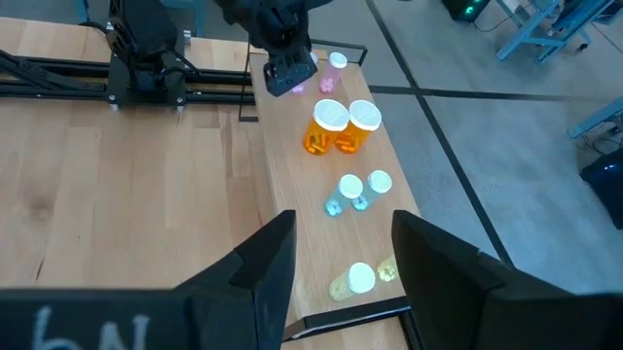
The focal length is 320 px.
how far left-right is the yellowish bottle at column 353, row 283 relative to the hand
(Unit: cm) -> 2.8 cm to the right
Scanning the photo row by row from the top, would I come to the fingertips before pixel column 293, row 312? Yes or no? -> Yes
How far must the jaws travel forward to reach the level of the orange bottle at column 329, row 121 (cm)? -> 28.7 cm
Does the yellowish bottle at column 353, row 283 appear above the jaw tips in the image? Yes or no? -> No
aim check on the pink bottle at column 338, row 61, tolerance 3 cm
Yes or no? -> No
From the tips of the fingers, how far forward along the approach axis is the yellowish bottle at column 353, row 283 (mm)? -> 139 mm
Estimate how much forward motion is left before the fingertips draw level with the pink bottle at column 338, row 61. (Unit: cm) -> 39.3 cm
